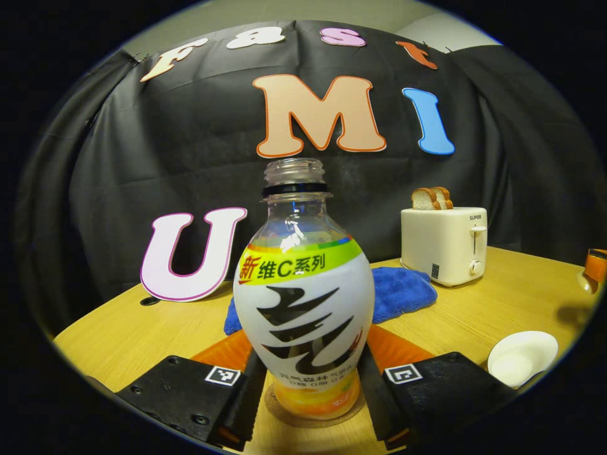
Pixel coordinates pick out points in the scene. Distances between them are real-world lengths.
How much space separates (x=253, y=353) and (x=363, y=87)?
2.569ft

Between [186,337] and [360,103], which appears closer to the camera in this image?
[186,337]

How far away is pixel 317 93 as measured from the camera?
0.506 meters

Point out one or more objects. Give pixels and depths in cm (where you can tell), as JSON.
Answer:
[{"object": "cup", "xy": [522, 357]}, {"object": "pale round coaster", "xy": [318, 422]}, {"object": "water bottle", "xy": [303, 303]}, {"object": "table", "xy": [160, 335], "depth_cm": 21.1}]

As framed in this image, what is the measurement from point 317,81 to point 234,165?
1.342 feet

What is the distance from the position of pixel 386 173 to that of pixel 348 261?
59.1cm

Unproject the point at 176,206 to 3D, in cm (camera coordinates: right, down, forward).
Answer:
(-39.8, -7.4, 54.0)

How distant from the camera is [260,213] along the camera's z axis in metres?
0.570

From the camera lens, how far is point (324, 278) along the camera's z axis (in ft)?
0.232

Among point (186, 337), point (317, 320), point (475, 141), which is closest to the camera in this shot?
point (317, 320)

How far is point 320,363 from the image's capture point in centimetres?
7.3

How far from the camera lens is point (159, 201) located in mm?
527

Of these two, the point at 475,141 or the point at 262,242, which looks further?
the point at 475,141

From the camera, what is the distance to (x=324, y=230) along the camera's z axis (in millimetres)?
85

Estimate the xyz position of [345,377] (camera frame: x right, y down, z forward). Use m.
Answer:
(0.022, 0.096, 0.083)

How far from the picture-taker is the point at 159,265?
0.424 m

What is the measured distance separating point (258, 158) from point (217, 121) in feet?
0.673

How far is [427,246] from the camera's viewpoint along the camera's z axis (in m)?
0.343
